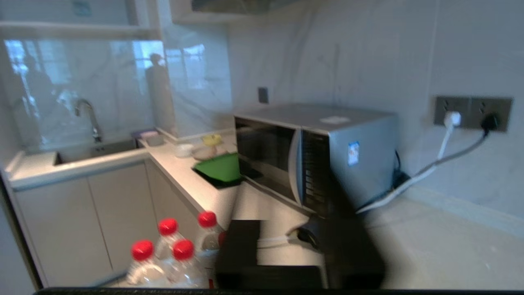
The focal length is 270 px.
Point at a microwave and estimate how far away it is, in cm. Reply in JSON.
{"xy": [301, 139], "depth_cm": 72.4}
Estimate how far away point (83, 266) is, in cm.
132.9
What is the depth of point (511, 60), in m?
0.602
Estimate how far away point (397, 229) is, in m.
0.715
